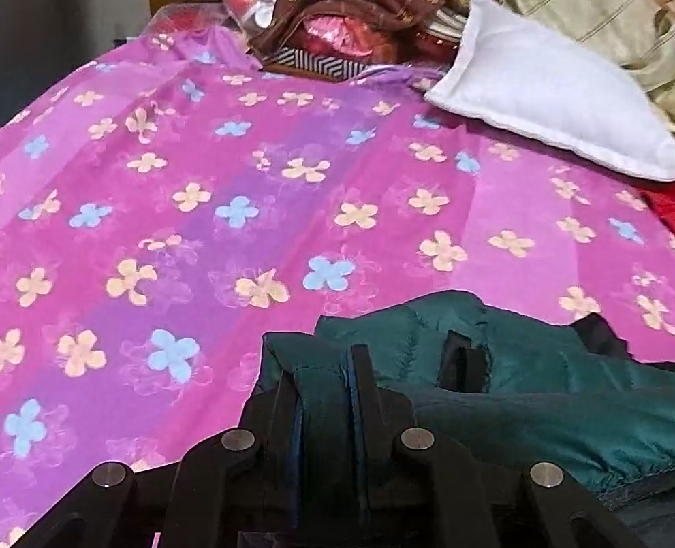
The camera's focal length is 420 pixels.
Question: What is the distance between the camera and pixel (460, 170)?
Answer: Roughly 43.1 cm.

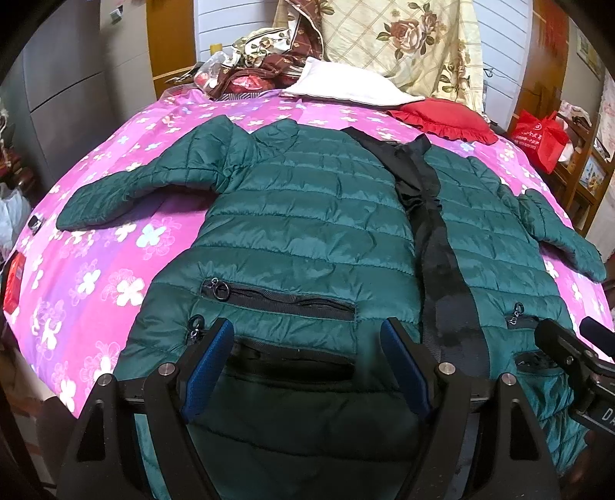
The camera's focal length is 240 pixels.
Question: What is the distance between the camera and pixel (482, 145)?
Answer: Roughly 52.7 cm.

